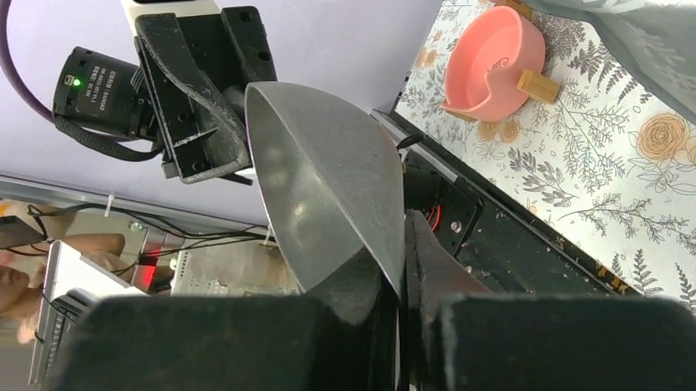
Where does the pink bowl at [500, 50] sit laterally compared with the fingertips?
A) left 11.2 cm
B) right 11.2 cm
Answer: B) right 11.2 cm
Tell me how much farther the gripper must advance to line up with the pink bowl at [500, 50].
A) 360.3 cm
B) 165.9 cm
C) 35.1 cm
D) 76.3 cm
Answer: C) 35.1 cm
